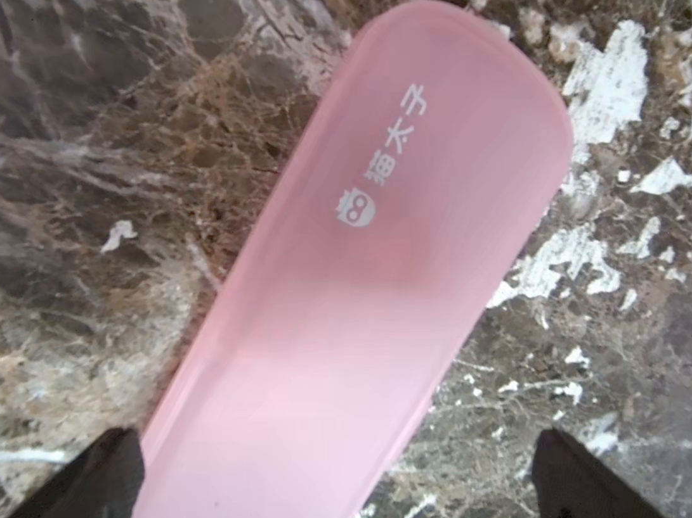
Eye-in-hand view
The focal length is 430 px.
Seen from the gripper's frame, the fingertips reach the pink case at <366, 227> by moving 1 centimetre right, 3 centimetres up and 4 centimetres forward.
